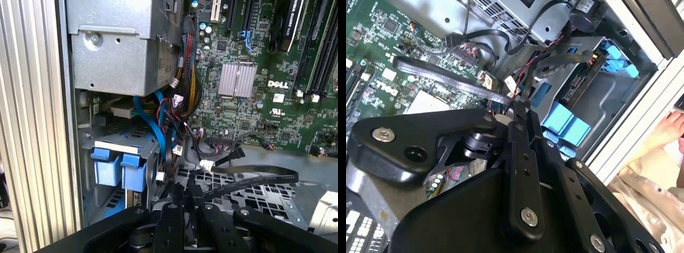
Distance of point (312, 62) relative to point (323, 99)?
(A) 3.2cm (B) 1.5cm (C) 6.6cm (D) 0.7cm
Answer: (C)
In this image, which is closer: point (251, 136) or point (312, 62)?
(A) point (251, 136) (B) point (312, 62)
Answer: (B)
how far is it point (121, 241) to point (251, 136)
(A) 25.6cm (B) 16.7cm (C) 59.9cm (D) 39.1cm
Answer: (A)
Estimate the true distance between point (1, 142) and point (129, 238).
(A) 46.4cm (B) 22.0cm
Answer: (A)
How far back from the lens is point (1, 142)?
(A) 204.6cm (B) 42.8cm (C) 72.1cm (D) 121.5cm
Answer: (B)
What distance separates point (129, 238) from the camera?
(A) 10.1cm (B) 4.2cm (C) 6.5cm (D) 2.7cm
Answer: (A)
